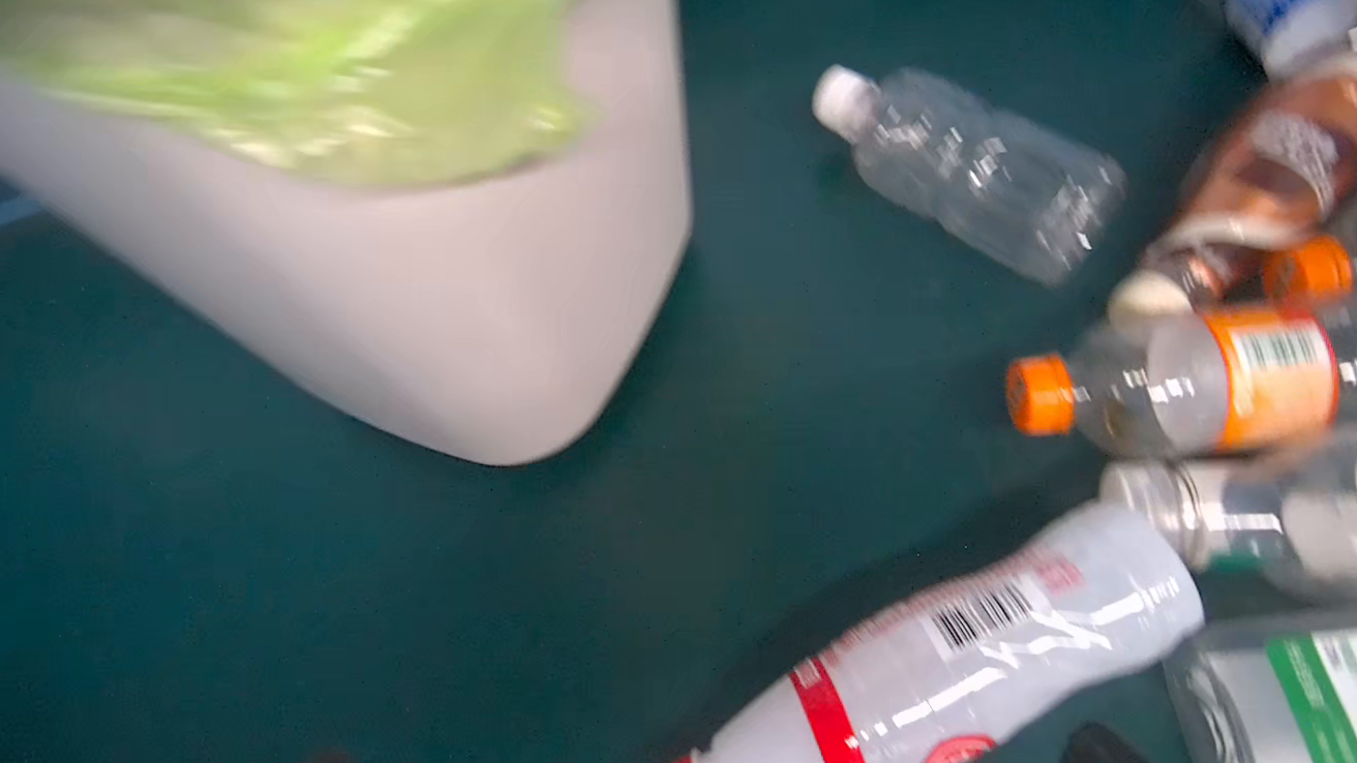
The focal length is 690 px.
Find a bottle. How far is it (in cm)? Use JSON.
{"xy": [1011, 184], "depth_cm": 34.0}
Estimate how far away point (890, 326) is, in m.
0.371
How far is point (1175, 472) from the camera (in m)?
0.285
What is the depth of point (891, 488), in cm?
33.0
